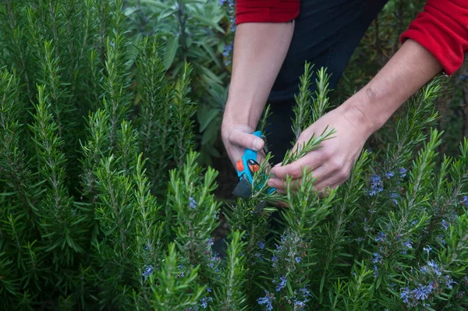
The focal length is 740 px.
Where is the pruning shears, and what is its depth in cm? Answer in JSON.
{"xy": [248, 173], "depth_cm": 116.5}
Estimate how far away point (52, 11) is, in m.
1.257
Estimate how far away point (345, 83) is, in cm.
171.8
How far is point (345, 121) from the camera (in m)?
1.126
